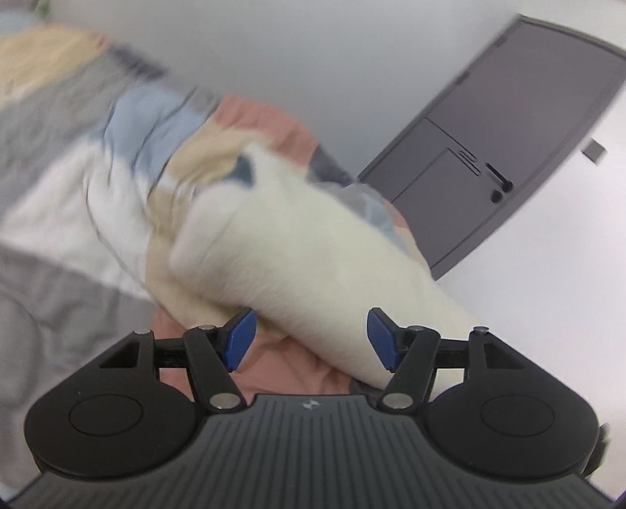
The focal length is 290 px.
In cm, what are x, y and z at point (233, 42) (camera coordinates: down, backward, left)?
(-99.1, -114.7, 38.6)

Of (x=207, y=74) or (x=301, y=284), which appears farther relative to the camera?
(x=207, y=74)

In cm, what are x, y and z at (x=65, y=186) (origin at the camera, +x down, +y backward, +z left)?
(-5.1, -18.2, 21.2)

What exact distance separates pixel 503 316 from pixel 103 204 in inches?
40.99

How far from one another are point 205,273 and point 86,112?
0.295 m

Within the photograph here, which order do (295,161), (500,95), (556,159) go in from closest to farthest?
(295,161) < (556,159) < (500,95)

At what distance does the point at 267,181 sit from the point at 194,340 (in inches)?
7.62

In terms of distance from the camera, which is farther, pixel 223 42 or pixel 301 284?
pixel 223 42

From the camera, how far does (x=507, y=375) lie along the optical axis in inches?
2.39

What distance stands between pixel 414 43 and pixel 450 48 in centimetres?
23.4

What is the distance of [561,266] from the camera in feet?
2.257

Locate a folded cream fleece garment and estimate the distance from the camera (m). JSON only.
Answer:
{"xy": [305, 255], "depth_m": 0.233}

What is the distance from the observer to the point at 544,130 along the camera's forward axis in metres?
0.870

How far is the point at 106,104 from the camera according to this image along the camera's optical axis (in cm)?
29.8

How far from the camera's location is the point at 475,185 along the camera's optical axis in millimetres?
1110

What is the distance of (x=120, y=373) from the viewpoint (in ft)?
0.201

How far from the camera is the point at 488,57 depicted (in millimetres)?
1228

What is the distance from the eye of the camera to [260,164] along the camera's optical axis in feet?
0.922

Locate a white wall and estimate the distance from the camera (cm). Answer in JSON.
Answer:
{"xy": [313, 47], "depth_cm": 123.1}

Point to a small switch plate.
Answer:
[595,151]

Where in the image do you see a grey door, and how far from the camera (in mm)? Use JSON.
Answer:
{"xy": [509, 137], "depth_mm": 1023}
